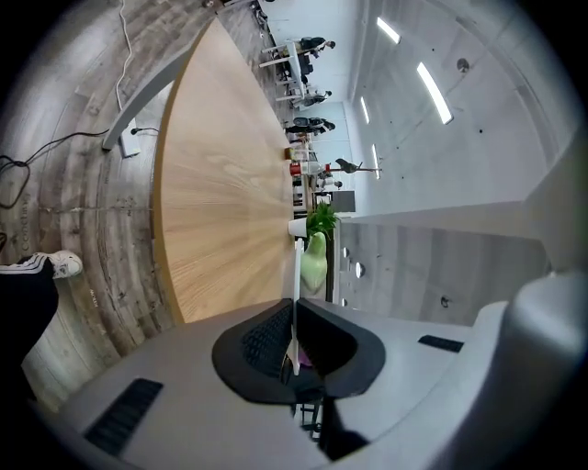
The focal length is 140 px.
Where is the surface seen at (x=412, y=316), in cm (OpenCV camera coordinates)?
(338.8, 238.1, 290.1)

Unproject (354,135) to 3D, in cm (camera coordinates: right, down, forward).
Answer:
(233.4, -379.8, 446.0)

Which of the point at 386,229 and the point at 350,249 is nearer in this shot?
the point at 386,229

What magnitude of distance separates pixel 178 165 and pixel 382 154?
241.31 inches

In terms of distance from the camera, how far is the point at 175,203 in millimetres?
136

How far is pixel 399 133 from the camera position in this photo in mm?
3152

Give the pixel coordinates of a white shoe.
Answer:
(60, 264)

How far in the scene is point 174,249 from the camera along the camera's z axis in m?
0.14

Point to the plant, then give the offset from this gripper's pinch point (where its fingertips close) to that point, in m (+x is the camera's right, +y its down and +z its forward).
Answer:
[322,219], offset (0.130, -0.120, 0.555)

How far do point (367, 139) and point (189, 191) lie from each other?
6261mm

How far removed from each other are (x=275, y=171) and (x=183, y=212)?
437 millimetres

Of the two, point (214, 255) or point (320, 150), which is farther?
point (320, 150)

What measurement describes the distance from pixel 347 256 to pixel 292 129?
5.79 metres

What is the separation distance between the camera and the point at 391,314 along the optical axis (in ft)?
12.89

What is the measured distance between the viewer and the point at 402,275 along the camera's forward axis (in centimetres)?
358.4

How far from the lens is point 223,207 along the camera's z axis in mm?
231

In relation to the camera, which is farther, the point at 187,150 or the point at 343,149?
the point at 343,149

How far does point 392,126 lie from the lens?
131.65 inches

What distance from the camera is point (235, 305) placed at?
25.2 centimetres

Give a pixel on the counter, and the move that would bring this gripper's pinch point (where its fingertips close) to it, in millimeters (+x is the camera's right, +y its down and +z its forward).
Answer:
(220,183), offset (-136, -141, 108)
